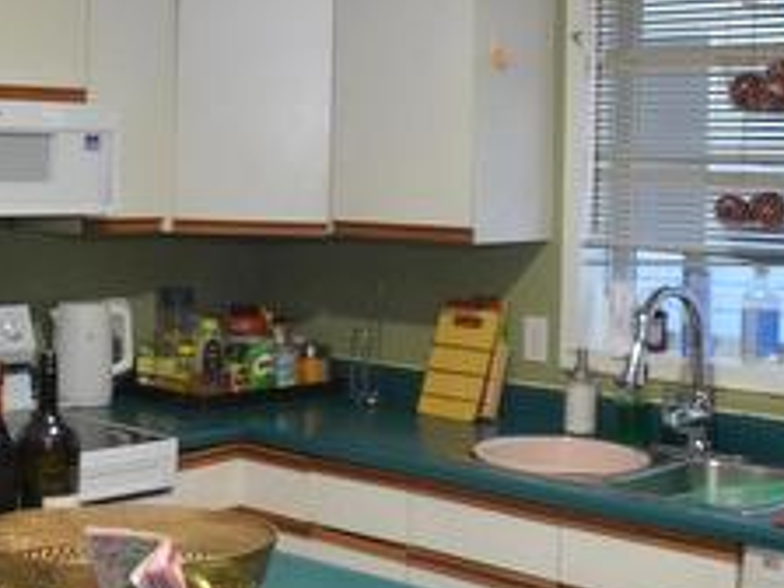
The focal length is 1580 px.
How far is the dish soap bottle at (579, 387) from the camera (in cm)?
382.4
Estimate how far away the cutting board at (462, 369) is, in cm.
410.2
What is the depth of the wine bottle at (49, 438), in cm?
246.5
